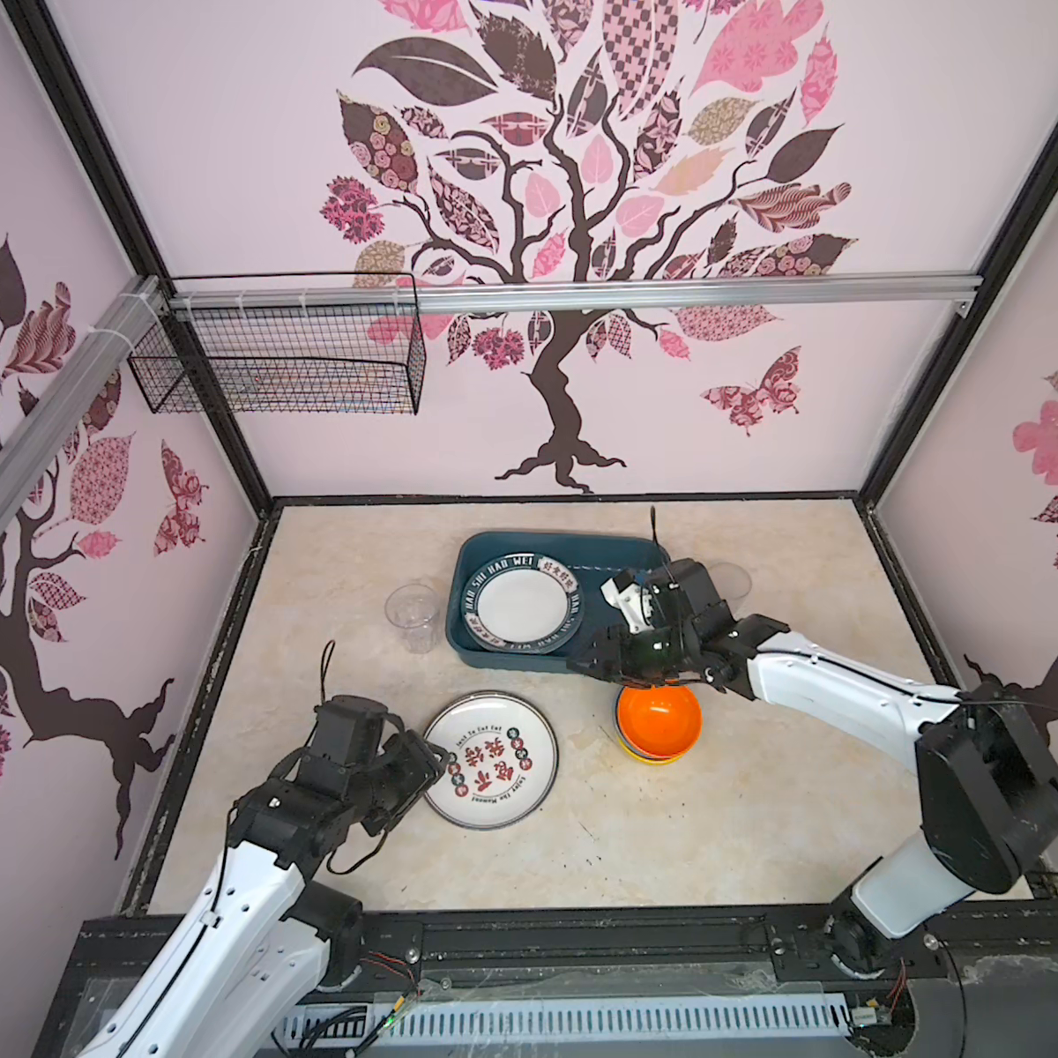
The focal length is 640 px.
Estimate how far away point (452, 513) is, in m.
1.228
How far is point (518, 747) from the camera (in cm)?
92.1
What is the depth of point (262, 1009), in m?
0.561
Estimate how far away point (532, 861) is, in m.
0.831
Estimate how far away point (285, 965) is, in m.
0.599
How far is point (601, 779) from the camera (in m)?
0.899
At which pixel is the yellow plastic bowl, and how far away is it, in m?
(646, 760), 0.849 m
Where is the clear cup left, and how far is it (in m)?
(413, 607), 1.047 m
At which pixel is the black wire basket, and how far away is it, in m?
(184, 363), 0.996 m
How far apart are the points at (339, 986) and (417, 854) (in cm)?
16.4
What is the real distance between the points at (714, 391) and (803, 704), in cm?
68.0
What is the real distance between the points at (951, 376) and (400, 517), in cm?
97.7
